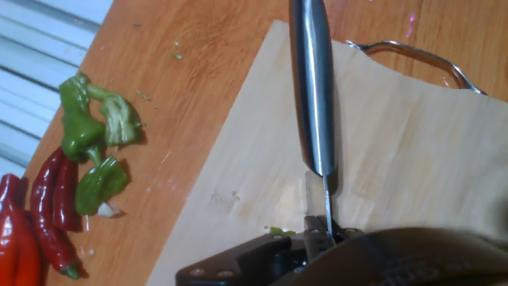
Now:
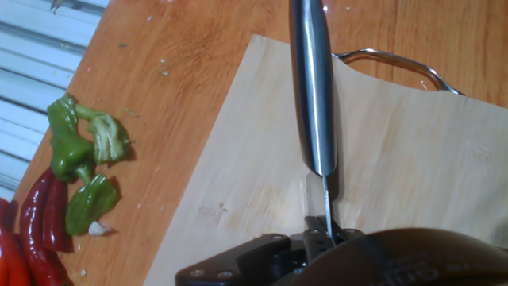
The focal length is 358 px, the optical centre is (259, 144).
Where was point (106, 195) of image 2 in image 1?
[116, 177]
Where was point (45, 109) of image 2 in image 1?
[57, 86]
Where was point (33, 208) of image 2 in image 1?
[44, 186]
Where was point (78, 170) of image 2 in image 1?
[88, 151]
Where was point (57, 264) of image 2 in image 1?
[66, 243]
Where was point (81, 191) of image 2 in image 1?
[91, 172]
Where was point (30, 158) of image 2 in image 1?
[41, 136]
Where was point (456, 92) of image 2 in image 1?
[478, 91]
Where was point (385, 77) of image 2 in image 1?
[407, 71]
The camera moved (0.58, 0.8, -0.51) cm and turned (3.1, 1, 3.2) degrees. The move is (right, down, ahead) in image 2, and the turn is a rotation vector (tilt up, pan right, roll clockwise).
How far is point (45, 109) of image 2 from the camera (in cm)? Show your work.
Match in image 1: (57, 86)
Lens distortion: small
Corrected for the turn = (57, 86) rotated by (-3.1, -1, -3.2) degrees = (48, 117)
Disparity in y = 117 − 109 = 8 px, too small to triangulate
Estimated depth ≈ 33.6 cm
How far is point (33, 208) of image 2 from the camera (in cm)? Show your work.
Match in image 1: (44, 186)
Lens distortion: small
Corrected for the turn = (44, 186) rotated by (-3.1, -1, -3.2) degrees = (37, 219)
Disparity in y = 219 − 208 = 11 px
Pixels from centre = 219 − 144 = 75 px
Depth = (focal length × move down − pixels from centre × move ahead) ÷ disparity = (358 × 0.8 − 75 × (-0.51)) ÷ 11 = (286.4 − (-38.25)) ÷ 11 = 324.65 ÷ 11 = 29.5 cm
